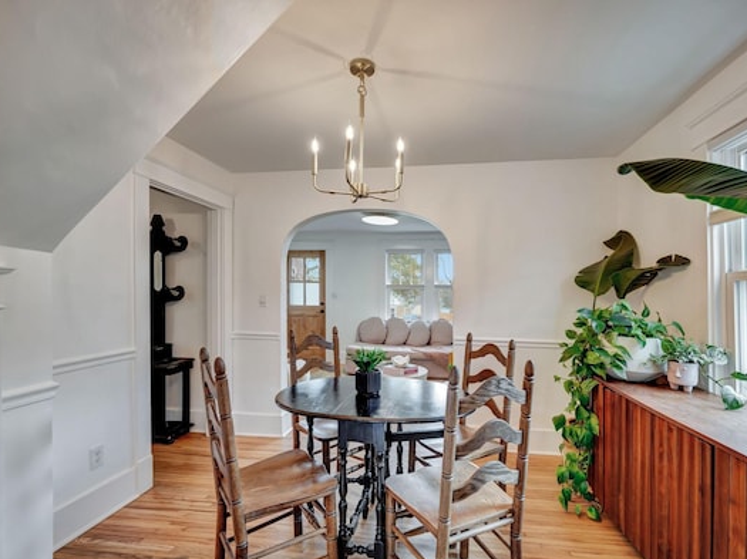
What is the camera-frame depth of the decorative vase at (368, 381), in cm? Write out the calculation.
Opposite edges: (368, 370), (368, 398)
Real span parallel to the image plane ≈ 13.5 cm
Span in the image = 398 − 370 = 28 px
Focal length ≈ 390 px
Depth = focal length × real span / span in the image = 390 × 13.5 / 28 = 188.0 cm
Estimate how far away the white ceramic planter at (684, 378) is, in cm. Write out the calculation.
Opposite edges: (666, 376), (699, 376)
Real span parallel to the image plane ≈ 15.8 cm
Span in the image = 699 − 666 = 33 px
Depth = focal length × real span / span in the image = 390 × 15.8 / 33 = 186.7 cm
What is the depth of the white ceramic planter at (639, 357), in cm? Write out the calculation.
Opposite edges: (608, 370), (664, 370)
Real span parallel to the image plane ≈ 29.7 cm
Span in the image = 664 − 608 = 56 px
Depth = focal length × real span / span in the image = 390 × 29.7 / 56 = 206.8 cm
